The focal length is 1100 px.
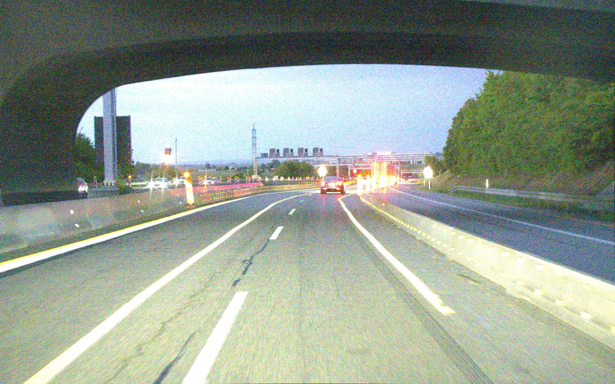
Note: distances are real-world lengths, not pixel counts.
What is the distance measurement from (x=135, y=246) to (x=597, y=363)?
14169 mm

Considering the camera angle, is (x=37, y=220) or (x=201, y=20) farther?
(x=201, y=20)

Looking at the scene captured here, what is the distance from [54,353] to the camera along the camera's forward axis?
30.1 ft

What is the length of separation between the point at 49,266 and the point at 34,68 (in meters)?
15.3

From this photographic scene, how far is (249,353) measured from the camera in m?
9.12

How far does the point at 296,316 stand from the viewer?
1155cm

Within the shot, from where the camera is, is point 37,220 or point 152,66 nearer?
point 37,220

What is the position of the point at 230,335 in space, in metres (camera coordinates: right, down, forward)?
(-0.69, 1.36, 10.18)

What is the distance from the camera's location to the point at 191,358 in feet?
29.5

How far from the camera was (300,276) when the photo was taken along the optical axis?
1586 cm

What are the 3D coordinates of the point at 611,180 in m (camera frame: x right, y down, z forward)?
(15.88, -0.36, 56.88)

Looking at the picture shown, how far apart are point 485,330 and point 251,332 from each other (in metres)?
2.26

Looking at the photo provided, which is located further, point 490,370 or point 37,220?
point 37,220

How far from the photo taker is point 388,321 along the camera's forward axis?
36.7ft

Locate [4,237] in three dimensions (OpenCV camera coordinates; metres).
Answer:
(-5.52, 0.89, 20.11)

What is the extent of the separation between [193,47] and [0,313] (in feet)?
97.6

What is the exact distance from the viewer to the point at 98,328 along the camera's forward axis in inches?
415

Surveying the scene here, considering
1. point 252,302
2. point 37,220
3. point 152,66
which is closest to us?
point 252,302

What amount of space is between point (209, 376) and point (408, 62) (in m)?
39.3

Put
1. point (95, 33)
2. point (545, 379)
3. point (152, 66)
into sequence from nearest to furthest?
point (545, 379) < point (95, 33) < point (152, 66)

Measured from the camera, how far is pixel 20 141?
32.4m

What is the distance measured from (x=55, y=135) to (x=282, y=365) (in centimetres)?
2888

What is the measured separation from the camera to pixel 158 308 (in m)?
12.2
